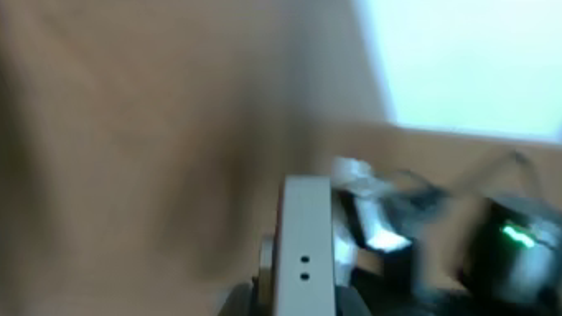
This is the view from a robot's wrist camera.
Between pixel (x=513, y=135) and the phone at (x=305, y=306), the distance is 115.6cm.
Looking at pixel (x=302, y=10) and pixel (x=17, y=280), the one further back is pixel (x=302, y=10).
Of the two, pixel (x=348, y=148) and the phone at (x=305, y=306), the farther is pixel (x=348, y=148).
The distance from pixel (x=17, y=280) to pixel (x=307, y=213) is 19.0cm.
The camera's distance to pixel (x=307, y=213) comes out to 9.8cm.
Along the camera's viewing axis, pixel (x=513, y=135) is 112.4cm out.
